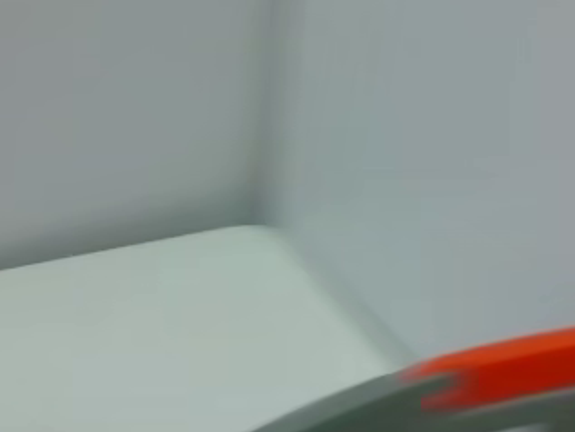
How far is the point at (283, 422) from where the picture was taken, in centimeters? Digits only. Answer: 38.5
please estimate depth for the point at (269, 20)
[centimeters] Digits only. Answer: 73.0
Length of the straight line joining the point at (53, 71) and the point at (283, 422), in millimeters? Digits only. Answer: 359
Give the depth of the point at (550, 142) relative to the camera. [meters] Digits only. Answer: 0.563
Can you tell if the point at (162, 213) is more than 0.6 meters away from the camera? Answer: Yes.
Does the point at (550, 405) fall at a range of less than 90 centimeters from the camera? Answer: Yes.
